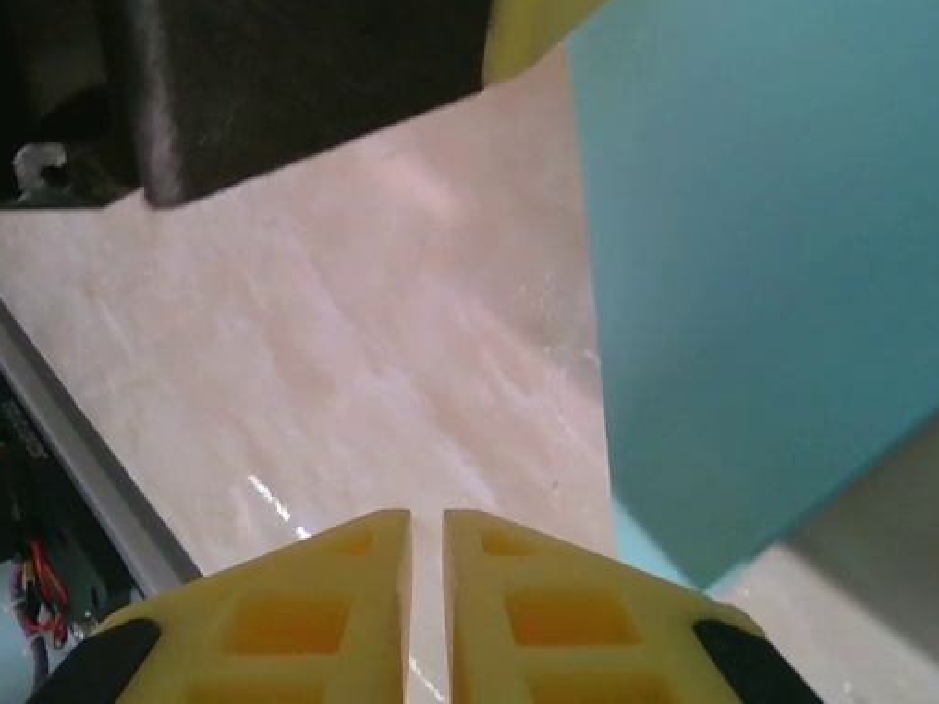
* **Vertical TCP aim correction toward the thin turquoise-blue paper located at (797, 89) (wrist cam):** Up
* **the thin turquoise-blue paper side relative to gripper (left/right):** Right
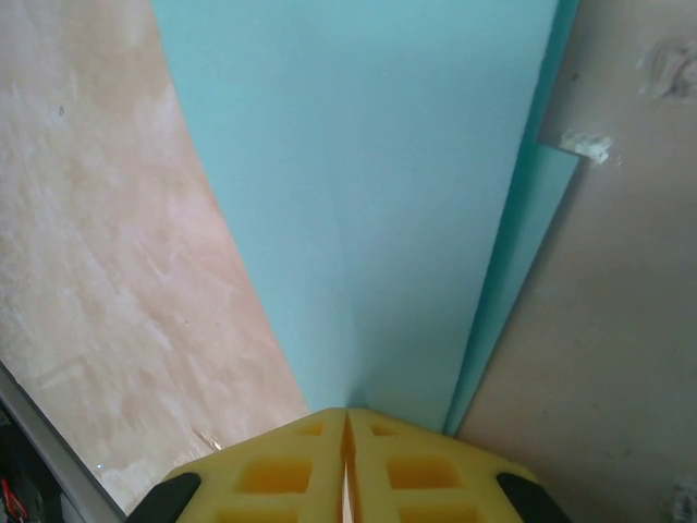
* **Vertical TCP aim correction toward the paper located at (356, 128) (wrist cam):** Up
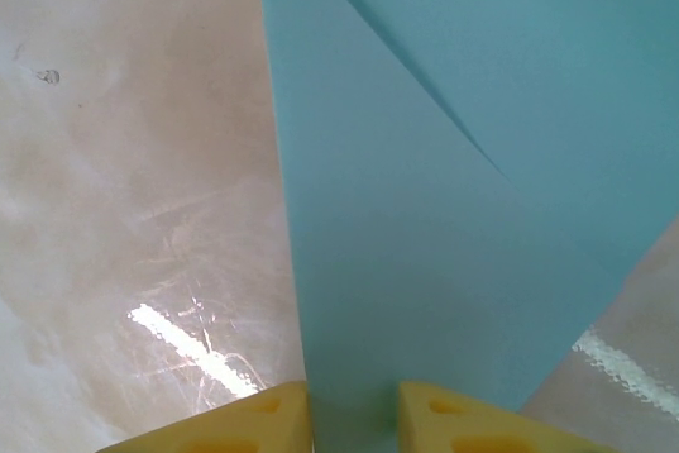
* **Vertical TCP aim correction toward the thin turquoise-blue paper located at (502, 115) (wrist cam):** Up
